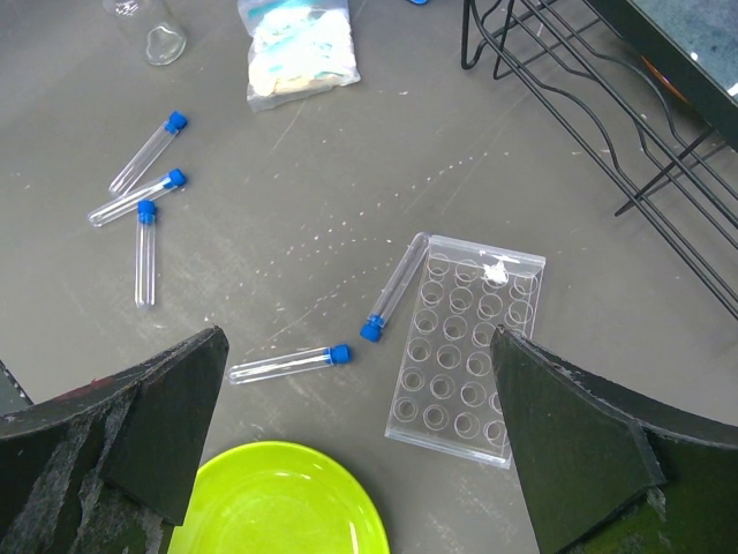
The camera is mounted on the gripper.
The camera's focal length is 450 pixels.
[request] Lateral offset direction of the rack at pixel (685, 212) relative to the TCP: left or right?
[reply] Right
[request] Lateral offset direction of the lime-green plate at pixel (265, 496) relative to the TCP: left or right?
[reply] Left
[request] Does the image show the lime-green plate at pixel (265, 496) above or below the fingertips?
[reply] Below
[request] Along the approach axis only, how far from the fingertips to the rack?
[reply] 16.3 cm
